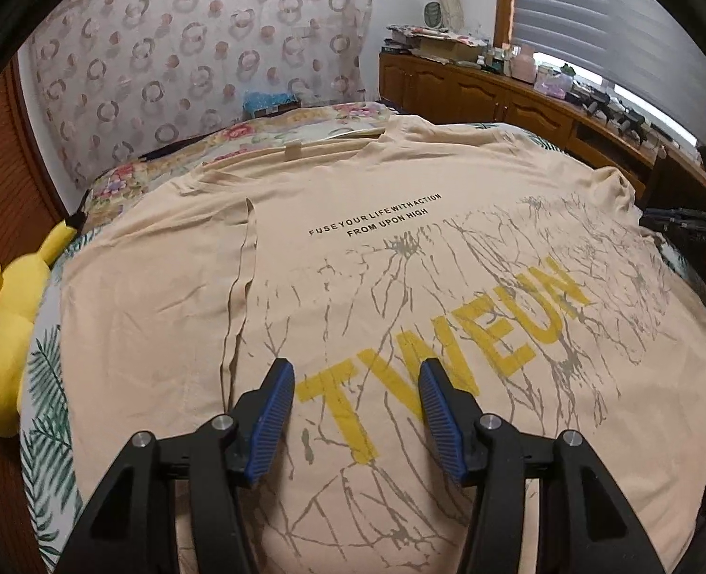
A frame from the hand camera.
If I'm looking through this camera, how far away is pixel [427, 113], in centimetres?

159.4 cm

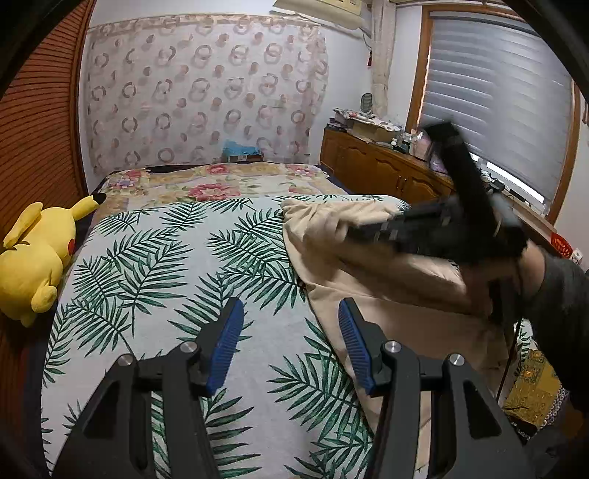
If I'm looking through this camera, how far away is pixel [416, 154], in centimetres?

153.6 cm

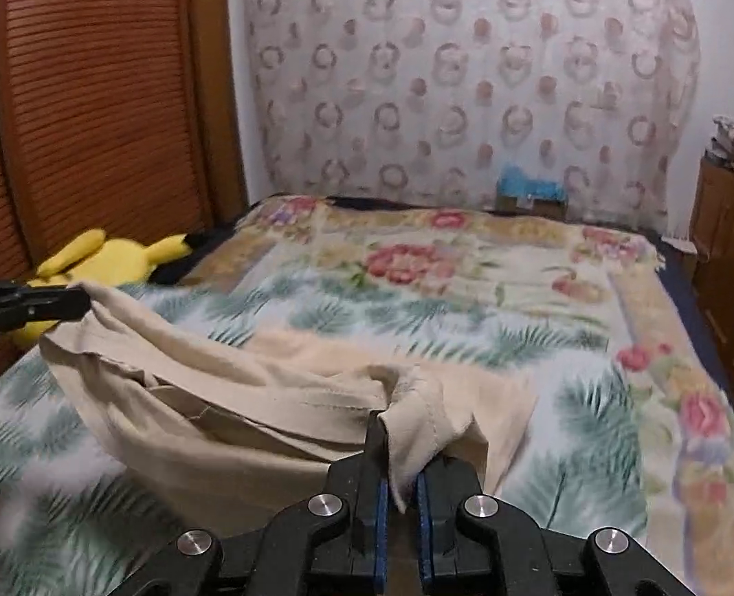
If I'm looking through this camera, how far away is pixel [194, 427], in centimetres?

14.8 cm

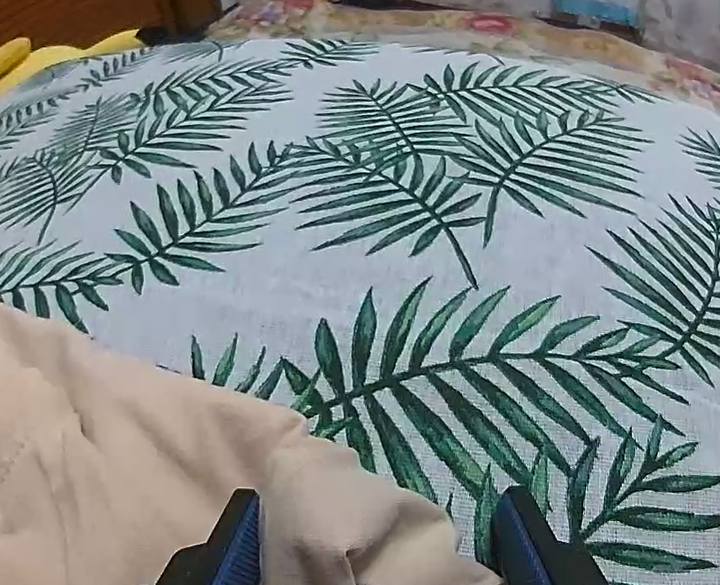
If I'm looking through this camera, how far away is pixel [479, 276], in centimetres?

17.3 cm

